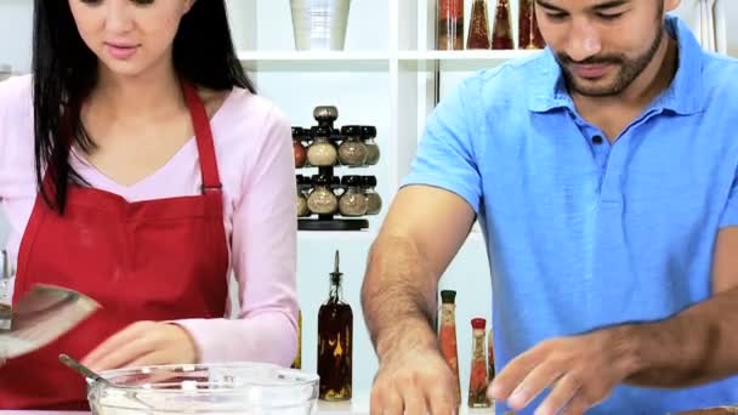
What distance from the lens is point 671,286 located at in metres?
1.80

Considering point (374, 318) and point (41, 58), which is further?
point (41, 58)

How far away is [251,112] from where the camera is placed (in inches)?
77.2

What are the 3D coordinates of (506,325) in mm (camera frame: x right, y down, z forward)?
(204, 175, 1890)

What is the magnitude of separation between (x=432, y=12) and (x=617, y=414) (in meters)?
1.69

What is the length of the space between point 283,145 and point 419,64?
4.50 ft

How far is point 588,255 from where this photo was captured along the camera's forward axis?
1807mm

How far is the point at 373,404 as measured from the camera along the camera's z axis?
4.44 ft

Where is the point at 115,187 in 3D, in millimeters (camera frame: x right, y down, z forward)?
(-376, -30, 1897)

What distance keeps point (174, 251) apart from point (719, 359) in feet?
2.57

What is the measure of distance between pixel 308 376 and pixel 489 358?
1.84 m

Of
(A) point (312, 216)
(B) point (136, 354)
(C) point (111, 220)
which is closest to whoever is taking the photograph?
(B) point (136, 354)

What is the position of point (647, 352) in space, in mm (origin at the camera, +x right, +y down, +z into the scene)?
(320, 167, 1466)

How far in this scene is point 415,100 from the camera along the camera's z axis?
336cm

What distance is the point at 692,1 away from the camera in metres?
3.16

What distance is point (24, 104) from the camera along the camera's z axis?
1949 mm

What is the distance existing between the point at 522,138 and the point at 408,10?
1.37m

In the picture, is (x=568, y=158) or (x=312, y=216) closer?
(x=568, y=158)

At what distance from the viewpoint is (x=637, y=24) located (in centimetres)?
176

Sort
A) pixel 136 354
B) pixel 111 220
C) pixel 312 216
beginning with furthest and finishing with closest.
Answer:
pixel 312 216
pixel 111 220
pixel 136 354

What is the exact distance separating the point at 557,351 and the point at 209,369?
380mm

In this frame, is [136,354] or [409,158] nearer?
[136,354]

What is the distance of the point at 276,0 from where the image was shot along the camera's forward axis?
3.49 m
